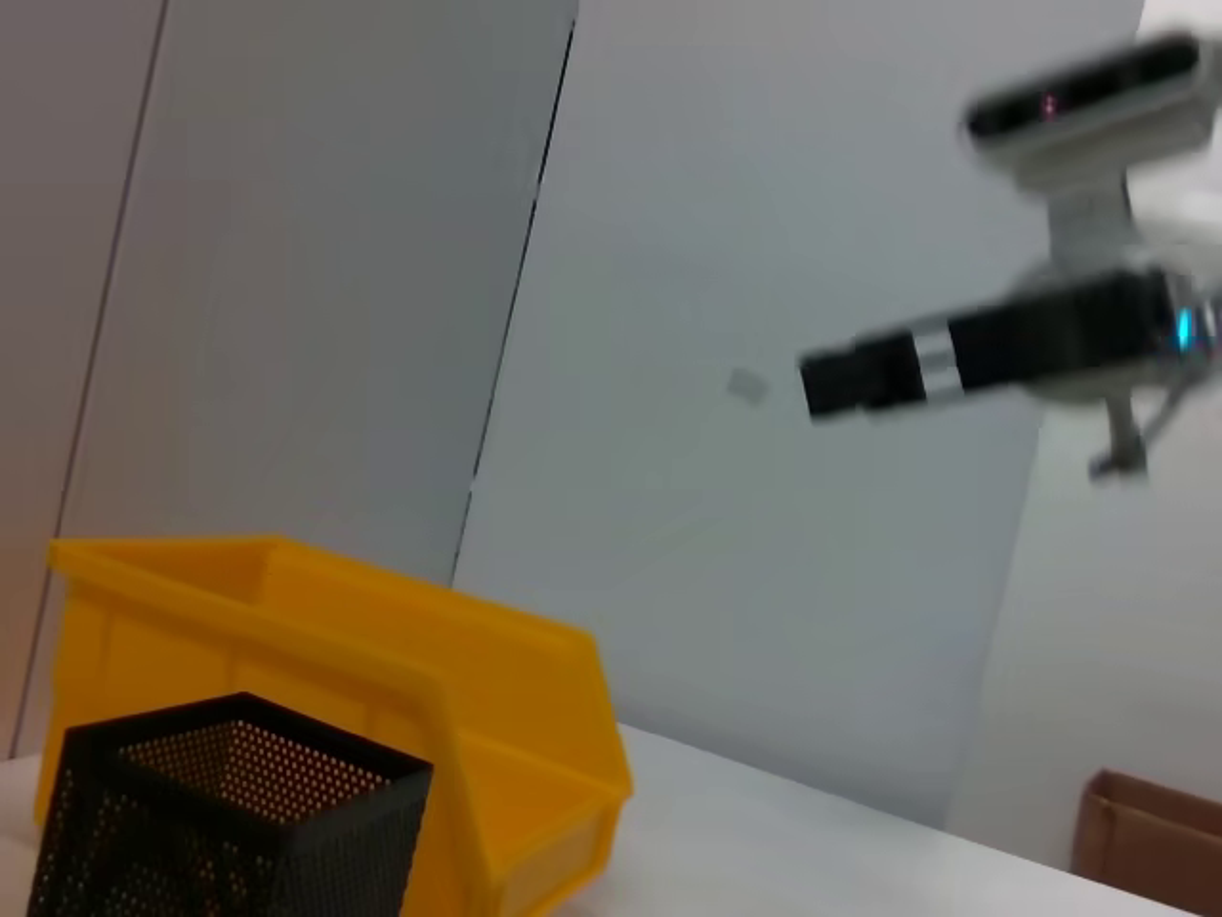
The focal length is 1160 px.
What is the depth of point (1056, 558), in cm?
289.4
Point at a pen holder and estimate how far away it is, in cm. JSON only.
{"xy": [231, 812], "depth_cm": 28.0}
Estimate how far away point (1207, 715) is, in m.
2.806
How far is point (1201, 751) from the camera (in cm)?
280.6
